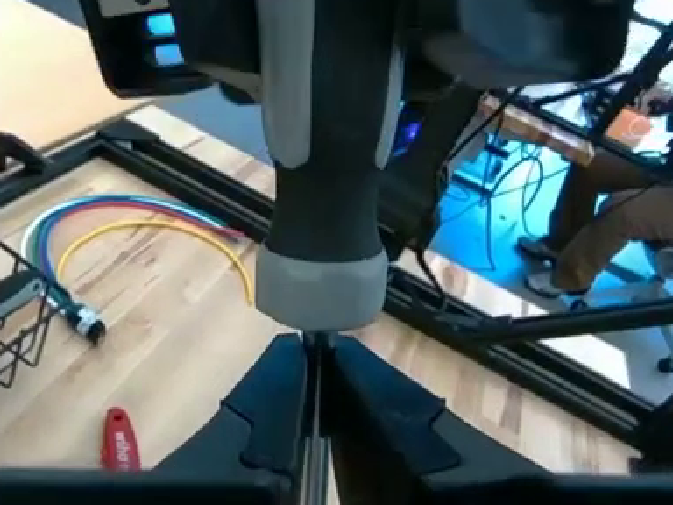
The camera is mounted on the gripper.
How far is the screwdriver located at (319, 155) from where the picture was taken? Roughly is fine.

Approximately 10 cm

Can you tell how far the point at (353, 298) is from the camera? Roughly is fine.

Approximately 10 cm

Tell me the distance between the camera and the point at (302, 151). Roughly is fine.

Approximately 10 cm

how far the point at (535, 381) from the point at (321, 200)
Roughly is fine.

Approximately 74 cm

How far away does the point at (125, 72) sit from the point where this was shot? Roughly is fine.

Approximately 16 cm

Depth to the point at (535, 381), please. Roughly is fine.

Approximately 77 cm

Any idea how far the screwdriver located at (319, 155) is from the point at (120, 349)? Roughly is fine.

Approximately 49 cm

